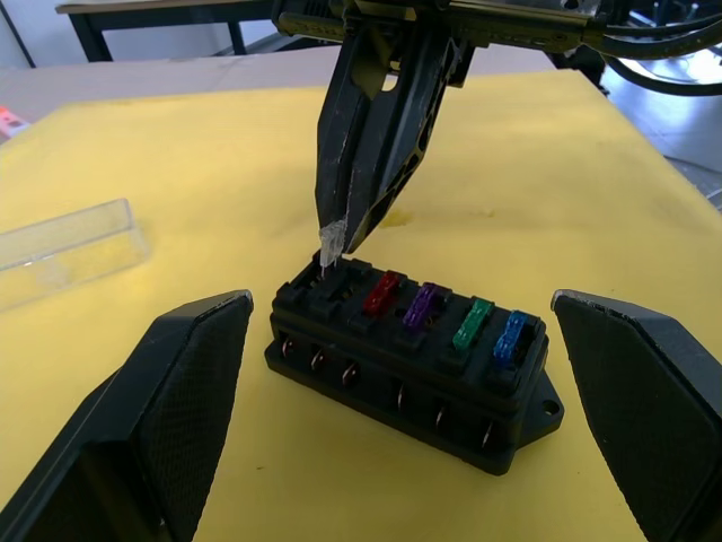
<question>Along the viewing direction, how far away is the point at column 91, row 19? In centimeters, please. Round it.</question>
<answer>Roughly 115 centimeters.</answer>
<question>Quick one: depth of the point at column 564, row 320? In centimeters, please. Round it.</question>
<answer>Its depth is about 10 centimeters.</answer>
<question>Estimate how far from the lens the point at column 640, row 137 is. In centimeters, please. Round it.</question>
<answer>30 centimeters or so.</answer>
